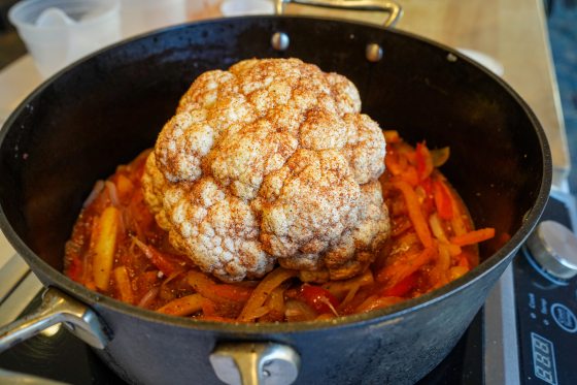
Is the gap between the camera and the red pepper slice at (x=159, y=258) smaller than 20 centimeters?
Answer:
no
